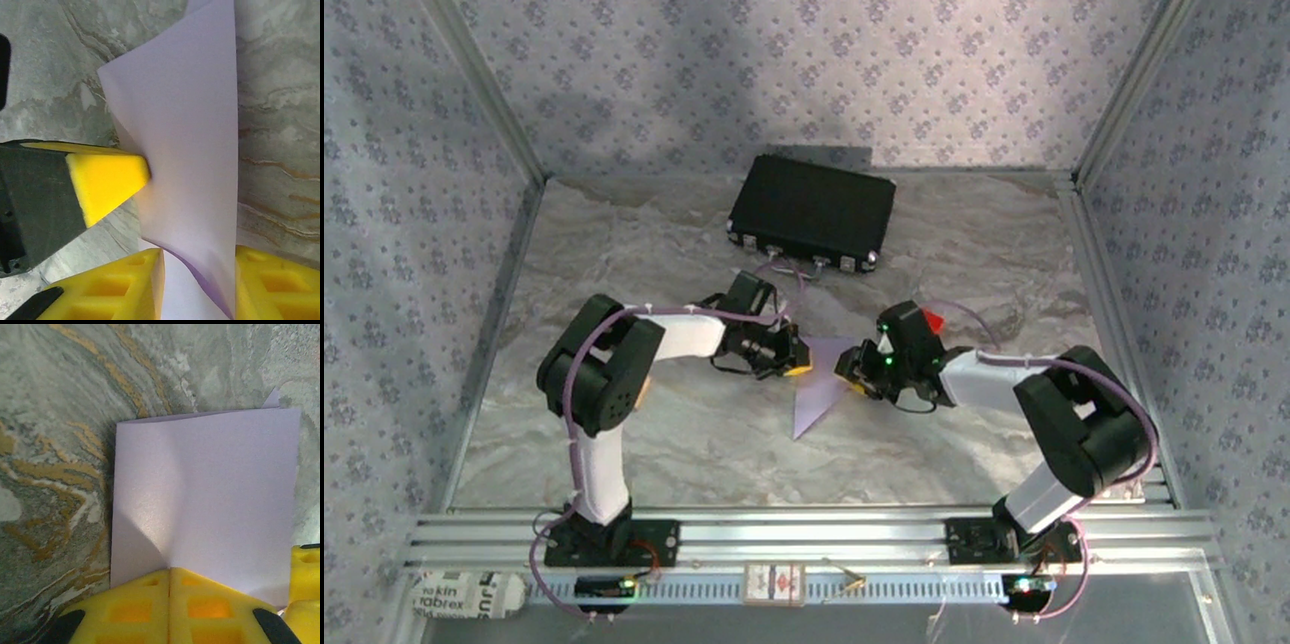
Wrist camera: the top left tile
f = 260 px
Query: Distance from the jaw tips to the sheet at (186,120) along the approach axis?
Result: Roughly 1.4 inches
